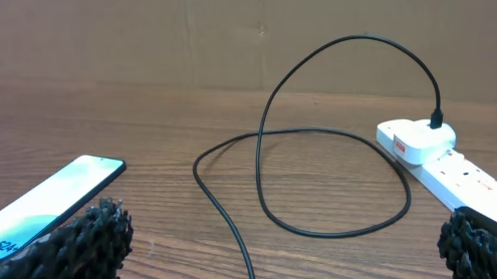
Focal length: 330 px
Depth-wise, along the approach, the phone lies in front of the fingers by 8 inches.
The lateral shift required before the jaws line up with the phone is 11 inches left.
